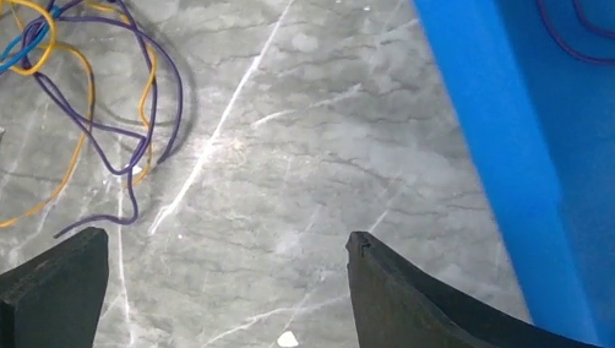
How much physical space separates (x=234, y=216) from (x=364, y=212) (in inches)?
2.23

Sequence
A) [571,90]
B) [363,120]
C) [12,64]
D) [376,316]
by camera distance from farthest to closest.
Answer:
[12,64] > [363,120] > [571,90] > [376,316]

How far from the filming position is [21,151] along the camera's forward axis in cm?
25.0

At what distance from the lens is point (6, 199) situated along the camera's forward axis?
26.2cm

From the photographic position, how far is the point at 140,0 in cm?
21.1

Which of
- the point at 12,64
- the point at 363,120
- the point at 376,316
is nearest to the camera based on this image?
the point at 376,316

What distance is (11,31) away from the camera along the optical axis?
0.230 metres

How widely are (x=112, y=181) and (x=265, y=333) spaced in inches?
4.00

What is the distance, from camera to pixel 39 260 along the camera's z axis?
10.9cm

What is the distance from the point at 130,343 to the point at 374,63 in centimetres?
19.0

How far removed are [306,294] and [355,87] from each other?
0.308 ft

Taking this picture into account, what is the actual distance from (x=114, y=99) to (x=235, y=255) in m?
0.088

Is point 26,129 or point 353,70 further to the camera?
point 26,129

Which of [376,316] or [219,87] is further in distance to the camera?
[219,87]

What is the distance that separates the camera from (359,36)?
0.645ft

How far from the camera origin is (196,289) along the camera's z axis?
0.821 feet

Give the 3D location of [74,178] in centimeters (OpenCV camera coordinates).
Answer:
(-11.4, 0.2, 24.7)

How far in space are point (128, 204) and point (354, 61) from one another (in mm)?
125

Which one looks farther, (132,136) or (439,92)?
(132,136)

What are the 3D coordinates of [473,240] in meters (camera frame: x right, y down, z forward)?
(0.062, 0.025, 0.211)

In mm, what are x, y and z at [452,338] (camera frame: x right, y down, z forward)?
(20, 23, 76)

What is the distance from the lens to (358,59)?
0.199 meters

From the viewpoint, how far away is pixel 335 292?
0.233m
